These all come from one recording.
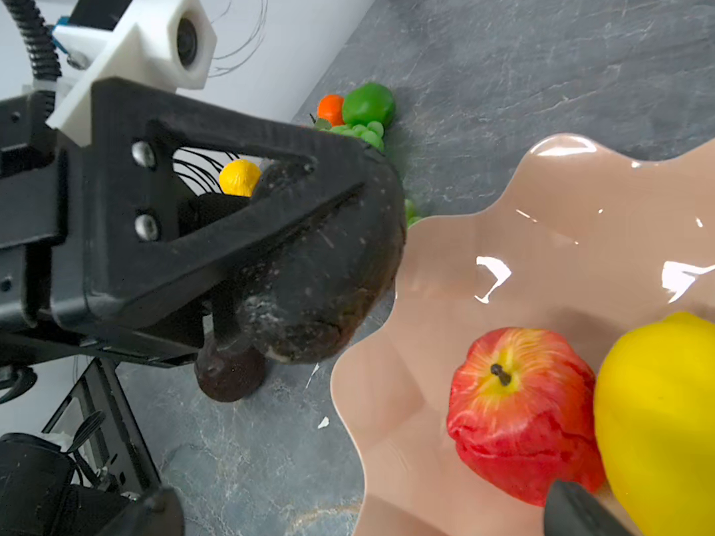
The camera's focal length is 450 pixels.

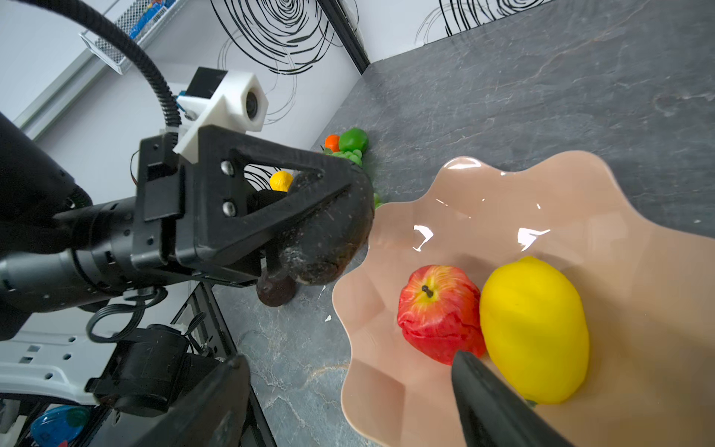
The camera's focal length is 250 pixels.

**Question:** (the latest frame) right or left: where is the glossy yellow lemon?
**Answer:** right

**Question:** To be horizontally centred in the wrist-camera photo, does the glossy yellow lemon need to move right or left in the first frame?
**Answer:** left

